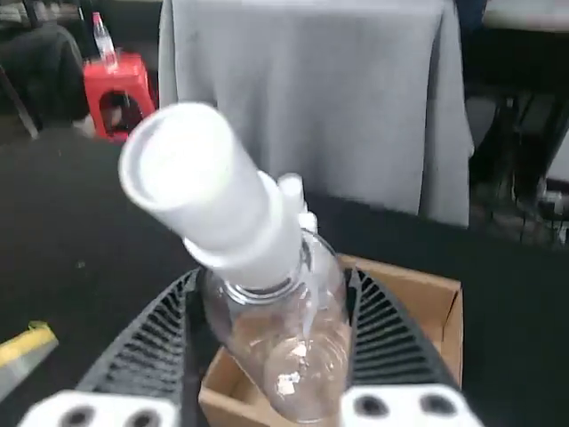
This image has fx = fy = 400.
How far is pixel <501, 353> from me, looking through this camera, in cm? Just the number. 31.4
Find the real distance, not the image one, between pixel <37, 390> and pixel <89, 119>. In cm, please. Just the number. 160.4
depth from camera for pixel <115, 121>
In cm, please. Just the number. 166.6
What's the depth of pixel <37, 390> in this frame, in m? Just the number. 0.323
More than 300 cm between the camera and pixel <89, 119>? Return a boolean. False
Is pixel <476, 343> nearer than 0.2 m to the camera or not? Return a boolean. False
